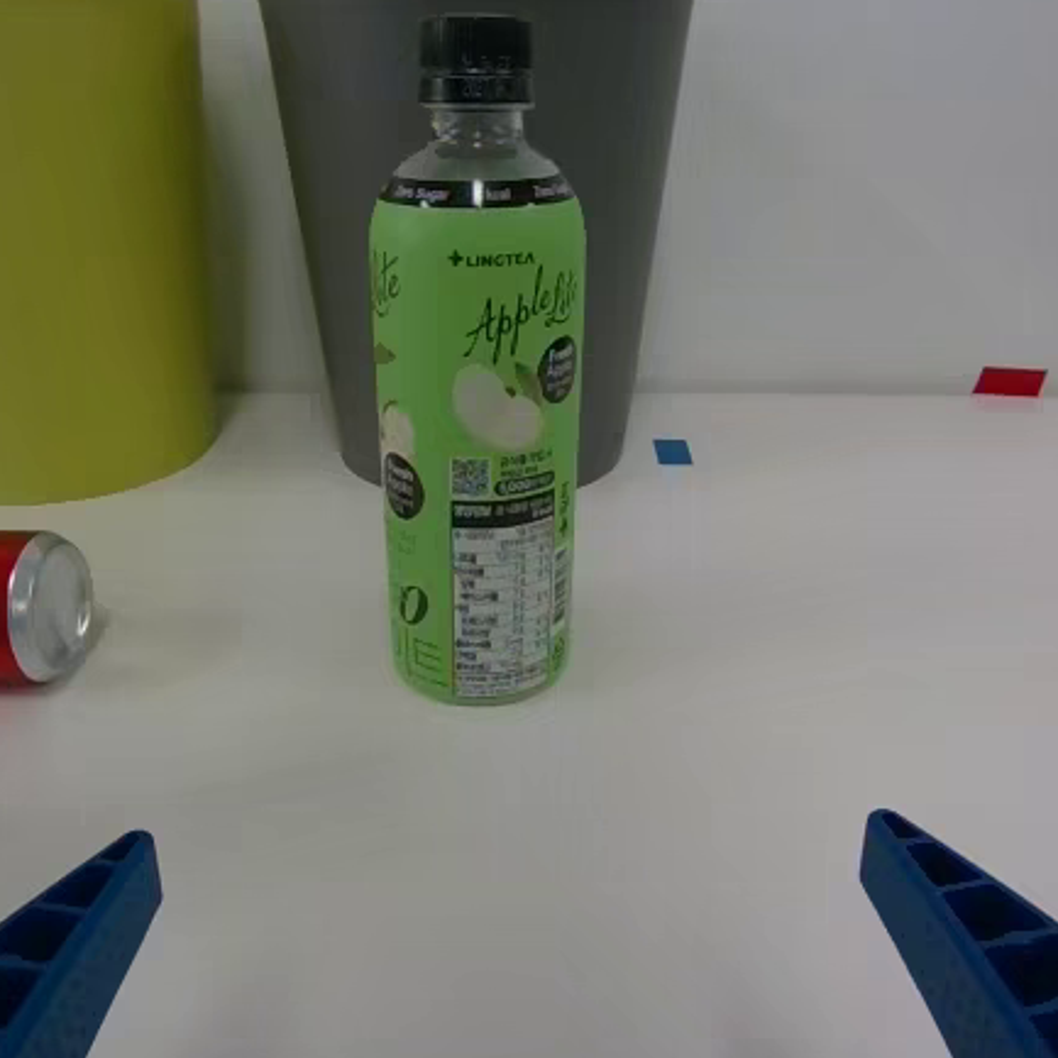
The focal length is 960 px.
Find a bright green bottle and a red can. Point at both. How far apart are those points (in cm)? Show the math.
Bright green bottle: pixel (477, 445), depth: about 28.0 cm
Red can: pixel (6, 607), depth: about 31.3 cm
Gap in the image plane: about 16.3 cm
Depth gap = 31.3 - 28.0 = 3.3 cm
Straight-line distance = sqrt(gap in the image plane^2 + depth gap^2) = sqrt(16.3^2 + 3.3^2) = 16.6 cm
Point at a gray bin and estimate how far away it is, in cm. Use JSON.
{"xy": [609, 155], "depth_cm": 40.7}
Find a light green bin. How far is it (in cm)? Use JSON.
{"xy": [57, 226], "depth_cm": 41.2}
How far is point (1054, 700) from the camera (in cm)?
34.0
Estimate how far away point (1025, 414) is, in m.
0.60
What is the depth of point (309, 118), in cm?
40.5
